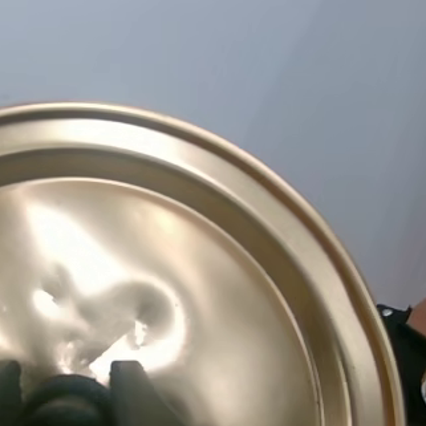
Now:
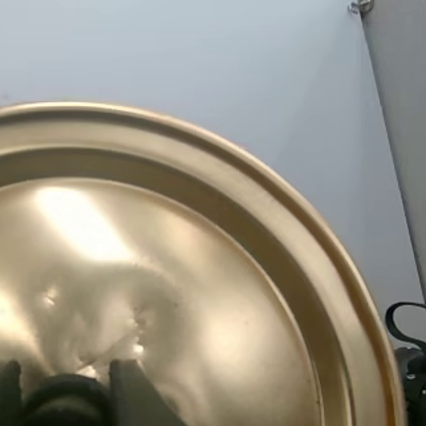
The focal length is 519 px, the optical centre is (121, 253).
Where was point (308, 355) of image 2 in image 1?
moved
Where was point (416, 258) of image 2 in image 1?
out of view
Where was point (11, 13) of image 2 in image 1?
out of view
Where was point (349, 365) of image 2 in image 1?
moved
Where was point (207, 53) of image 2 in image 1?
out of view
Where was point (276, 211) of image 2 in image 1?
moved
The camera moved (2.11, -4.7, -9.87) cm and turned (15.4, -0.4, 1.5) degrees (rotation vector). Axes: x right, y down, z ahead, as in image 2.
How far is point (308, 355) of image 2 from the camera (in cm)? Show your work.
Same point in image 1: it moved, so can't triangulate
Estimated depth ≈ 13.9 cm
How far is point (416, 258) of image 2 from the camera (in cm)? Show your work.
Same point in image 1: out of view, so can't triangulate
Estimated depth ≈ 75.9 cm
